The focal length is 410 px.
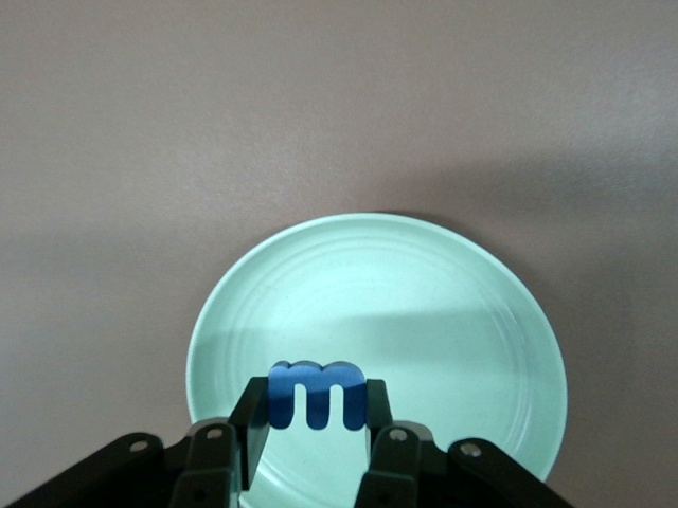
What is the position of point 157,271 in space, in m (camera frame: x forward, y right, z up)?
(0.248, -0.112, -0.008)

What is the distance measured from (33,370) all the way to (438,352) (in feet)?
0.865

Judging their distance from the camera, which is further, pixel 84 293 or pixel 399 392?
pixel 84 293

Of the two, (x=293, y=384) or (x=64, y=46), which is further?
(x=64, y=46)

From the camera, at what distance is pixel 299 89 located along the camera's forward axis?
219 millimetres

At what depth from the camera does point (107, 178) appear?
24.1cm

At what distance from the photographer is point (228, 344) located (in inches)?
9.40

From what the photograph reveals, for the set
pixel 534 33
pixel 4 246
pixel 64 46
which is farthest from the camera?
pixel 4 246

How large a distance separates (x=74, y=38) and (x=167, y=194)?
0.100m

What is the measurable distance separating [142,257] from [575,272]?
9.73 inches

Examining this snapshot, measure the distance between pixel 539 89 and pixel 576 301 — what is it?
11.2 centimetres

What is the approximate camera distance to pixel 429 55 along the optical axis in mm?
208

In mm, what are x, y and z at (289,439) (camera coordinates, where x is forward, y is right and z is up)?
(251, -32, -111)

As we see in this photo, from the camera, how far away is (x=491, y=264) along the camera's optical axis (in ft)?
0.637

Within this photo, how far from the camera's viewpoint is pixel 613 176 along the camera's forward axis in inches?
8.14

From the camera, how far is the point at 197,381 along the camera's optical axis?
23.1 centimetres

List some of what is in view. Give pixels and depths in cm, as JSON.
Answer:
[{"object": "blue foam letter", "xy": [317, 380], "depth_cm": 14.9}, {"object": "green plate", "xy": [424, 318], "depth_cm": 22.7}]

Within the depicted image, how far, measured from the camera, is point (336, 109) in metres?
0.218
